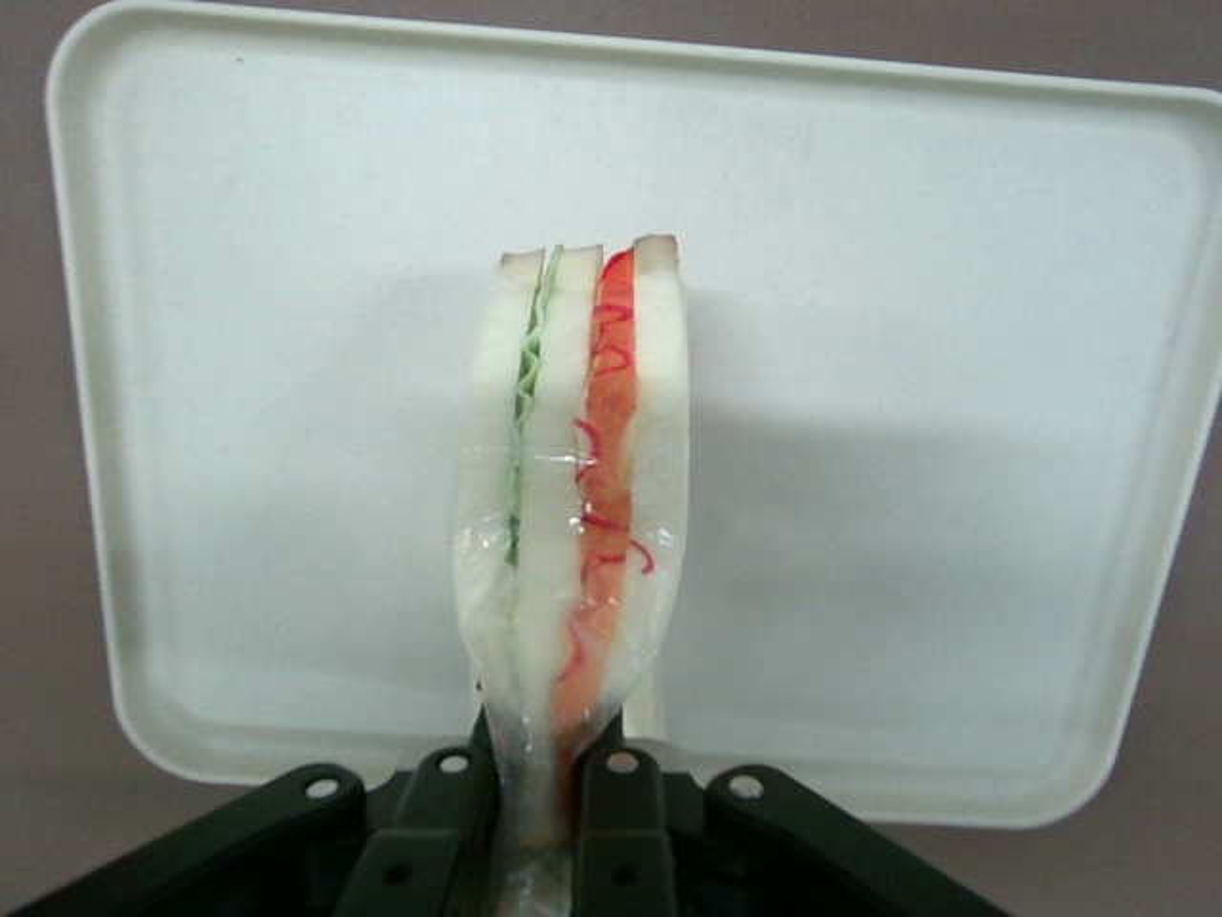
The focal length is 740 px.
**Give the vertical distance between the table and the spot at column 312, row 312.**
0.0 cm

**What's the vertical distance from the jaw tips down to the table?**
11.1 cm

